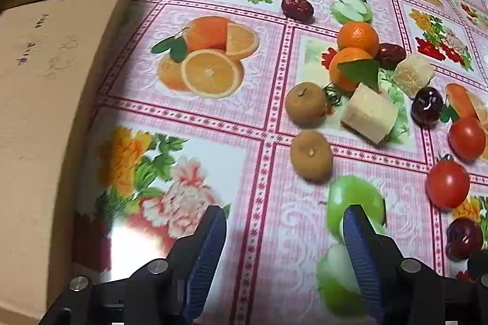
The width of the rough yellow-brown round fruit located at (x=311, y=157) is 24 mm.
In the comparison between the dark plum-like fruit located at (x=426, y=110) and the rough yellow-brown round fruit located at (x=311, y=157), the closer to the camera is the rough yellow-brown round fruit.
